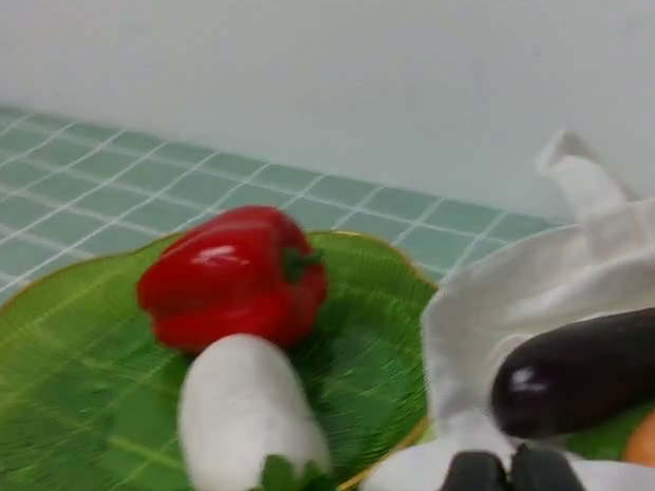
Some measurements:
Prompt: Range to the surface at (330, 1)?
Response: 64.4 centimeters.

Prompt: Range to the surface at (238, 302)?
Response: 50.0 centimeters.

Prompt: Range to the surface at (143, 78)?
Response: 77.9 centimeters.

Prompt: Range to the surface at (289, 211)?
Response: 67.6 centimeters.

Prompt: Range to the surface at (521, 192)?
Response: 63.8 centimeters.

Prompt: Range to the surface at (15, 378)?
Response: 52.8 centimeters.

